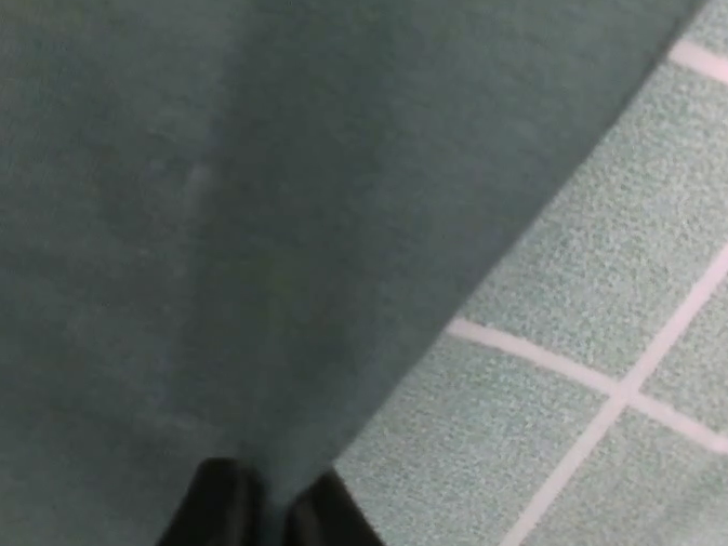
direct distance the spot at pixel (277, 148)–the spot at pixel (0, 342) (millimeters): 48
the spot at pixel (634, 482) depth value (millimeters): 161
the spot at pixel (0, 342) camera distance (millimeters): 131
